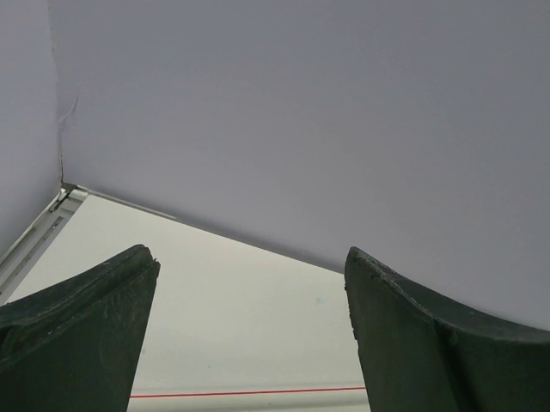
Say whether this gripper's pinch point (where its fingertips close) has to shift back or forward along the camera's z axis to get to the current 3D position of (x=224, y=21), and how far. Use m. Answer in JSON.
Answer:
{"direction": "forward", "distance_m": 0.298}

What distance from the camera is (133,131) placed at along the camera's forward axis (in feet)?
1.87

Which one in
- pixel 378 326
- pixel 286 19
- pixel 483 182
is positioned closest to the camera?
pixel 378 326

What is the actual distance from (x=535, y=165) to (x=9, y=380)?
61.5 centimetres

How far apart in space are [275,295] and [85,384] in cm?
53.7

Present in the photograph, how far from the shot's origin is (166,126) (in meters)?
0.56

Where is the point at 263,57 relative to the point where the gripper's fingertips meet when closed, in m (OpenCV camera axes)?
(-0.004, -0.205, 0.321)

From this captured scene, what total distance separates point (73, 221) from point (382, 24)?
0.53m

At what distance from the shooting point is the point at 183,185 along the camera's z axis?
62.9 centimetres

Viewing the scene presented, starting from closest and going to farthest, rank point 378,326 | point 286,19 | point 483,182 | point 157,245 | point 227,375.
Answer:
point 378,326 < point 286,19 < point 227,375 < point 483,182 < point 157,245

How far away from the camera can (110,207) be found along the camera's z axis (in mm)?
636

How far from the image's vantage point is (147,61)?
494 millimetres

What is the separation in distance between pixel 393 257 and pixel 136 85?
1.677 feet

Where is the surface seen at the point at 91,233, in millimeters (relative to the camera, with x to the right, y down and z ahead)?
(-294, 45, 584)

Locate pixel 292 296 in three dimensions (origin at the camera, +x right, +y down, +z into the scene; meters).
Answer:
(0.029, 0.152, 0.624)

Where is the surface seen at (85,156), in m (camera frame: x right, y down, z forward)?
(-0.321, -0.084, 0.617)

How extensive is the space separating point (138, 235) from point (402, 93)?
453 mm

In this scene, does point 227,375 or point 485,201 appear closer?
point 227,375

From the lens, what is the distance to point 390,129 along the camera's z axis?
1.680 ft

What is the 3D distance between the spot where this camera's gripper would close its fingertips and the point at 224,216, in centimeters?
52.0

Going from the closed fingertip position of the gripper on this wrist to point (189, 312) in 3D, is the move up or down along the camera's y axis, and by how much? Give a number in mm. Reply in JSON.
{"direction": "down", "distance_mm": 138}

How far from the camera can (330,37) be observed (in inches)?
17.51

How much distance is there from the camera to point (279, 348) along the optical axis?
1.796 ft

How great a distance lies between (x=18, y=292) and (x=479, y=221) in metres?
0.68

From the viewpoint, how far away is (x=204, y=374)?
48.4 centimetres

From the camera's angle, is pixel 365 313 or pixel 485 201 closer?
pixel 365 313

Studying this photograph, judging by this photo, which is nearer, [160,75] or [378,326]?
[378,326]
